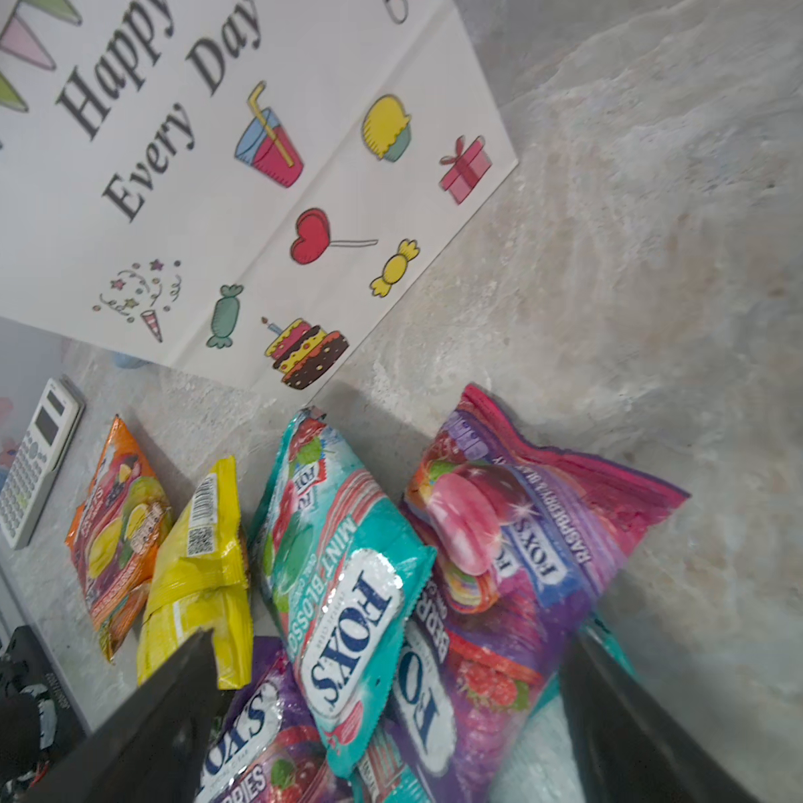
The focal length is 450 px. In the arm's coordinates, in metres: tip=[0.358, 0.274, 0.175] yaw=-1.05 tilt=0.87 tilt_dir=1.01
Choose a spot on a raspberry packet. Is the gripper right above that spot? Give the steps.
Raspberry packet: at (534, 520)
Spot straight below the gripper: (516, 604)
Error right in the image ~ 0.008 m
Error up in the image ~ 0.030 m
Image right, in the arm's axes = (cos(yaw), sin(yaw)) = (cos(-1.05), sin(-1.05)) = (0.498, -0.867)
Image up, in the arm's axes = (-sin(yaw), cos(yaw)) = (0.867, 0.498)
Move = error right * image right + error up * image up = 0.008 * (0.498, -0.867) + 0.030 * (0.867, 0.498) = (0.030, 0.008) m
Target = tip + move = (0.358, 0.274) + (0.030, 0.008) = (0.388, 0.282) m
Distance to move = sqrt(0.030**2 + 0.008**2) = 0.031 m
Lined up (within 0.02 m)? 0.031 >= 0.02, so no
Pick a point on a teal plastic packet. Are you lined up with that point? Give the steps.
Teal plastic packet: at (342, 561)
Spot straight below the gripper: (516, 604)
Error right in the image ~ -0.091 m
Error up in the image ~ 0.012 m
Image right, in the arm's axes = (cos(yaw), sin(yaw)) = (cos(-1.05), sin(-1.05)) = (0.498, -0.867)
Image up, in the arm's axes = (-sin(yaw), cos(yaw)) = (0.867, 0.498)
Move = error right * image right + error up * image up = -0.091 * (0.498, -0.867) + 0.012 * (0.867, 0.498) = (-0.035, 0.085) m
Target = tip + move = (0.358, 0.274) + (-0.035, 0.085) = (0.323, 0.359) m
Distance to move = sqrt((-0.035)**2 + 0.085**2) = 0.092 m
Lined up (within 0.02 m)? 0.092 >= 0.02, so no
